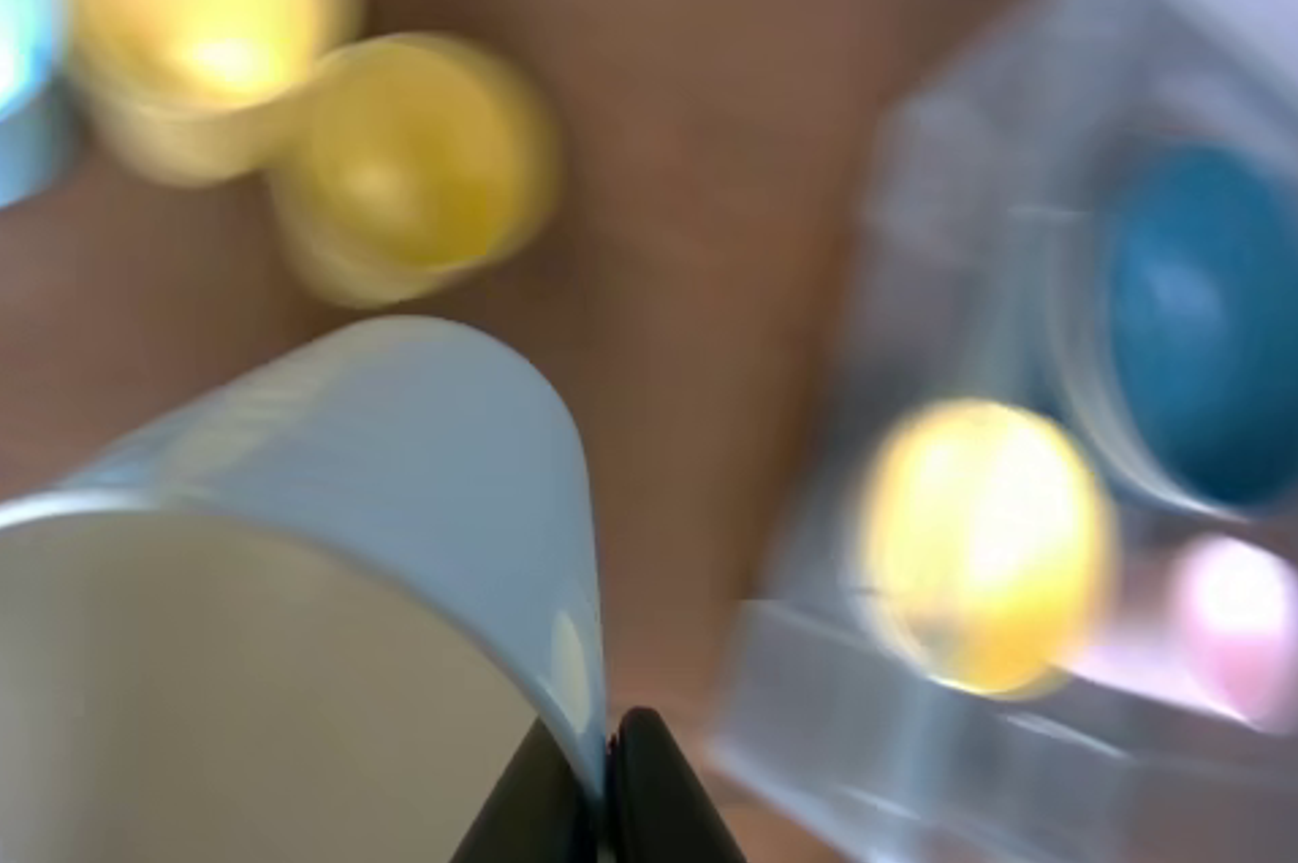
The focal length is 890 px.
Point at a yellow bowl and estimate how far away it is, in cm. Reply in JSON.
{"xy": [987, 519], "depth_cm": 40.8}
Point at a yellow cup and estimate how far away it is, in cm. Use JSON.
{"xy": [419, 169], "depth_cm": 29.1}
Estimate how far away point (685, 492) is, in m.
0.392
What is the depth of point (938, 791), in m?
0.425
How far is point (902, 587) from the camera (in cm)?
36.3
